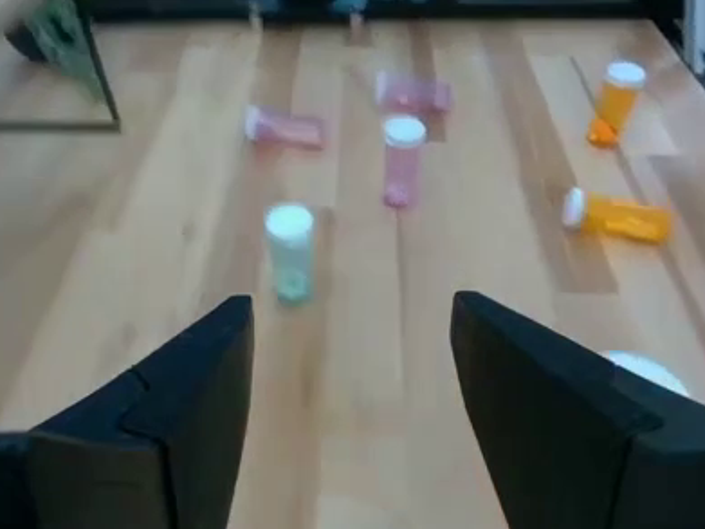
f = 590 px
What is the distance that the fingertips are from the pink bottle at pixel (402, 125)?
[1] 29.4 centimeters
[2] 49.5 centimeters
1
